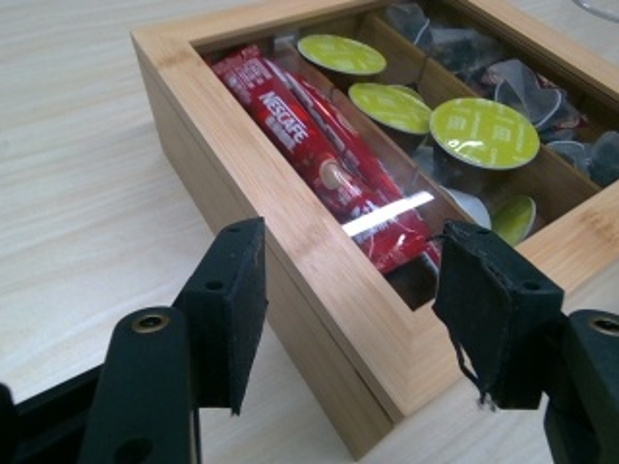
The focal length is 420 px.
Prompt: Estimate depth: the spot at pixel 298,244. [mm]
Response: 150 millimetres

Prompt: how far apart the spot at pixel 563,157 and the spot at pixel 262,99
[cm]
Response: 15 centimetres

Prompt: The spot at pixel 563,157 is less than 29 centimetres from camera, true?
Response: Yes

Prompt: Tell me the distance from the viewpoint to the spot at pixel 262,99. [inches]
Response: 8 inches

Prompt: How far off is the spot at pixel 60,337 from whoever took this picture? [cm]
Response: 21 centimetres

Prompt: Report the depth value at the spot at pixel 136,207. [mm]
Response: 263 millimetres

